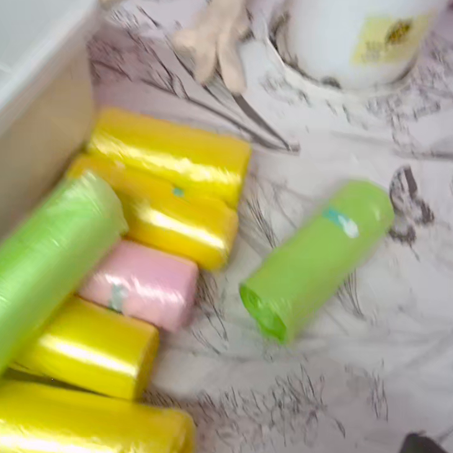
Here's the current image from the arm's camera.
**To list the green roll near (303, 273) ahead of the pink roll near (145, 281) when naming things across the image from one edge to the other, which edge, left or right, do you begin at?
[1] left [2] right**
2

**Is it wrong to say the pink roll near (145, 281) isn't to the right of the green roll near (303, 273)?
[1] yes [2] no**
2

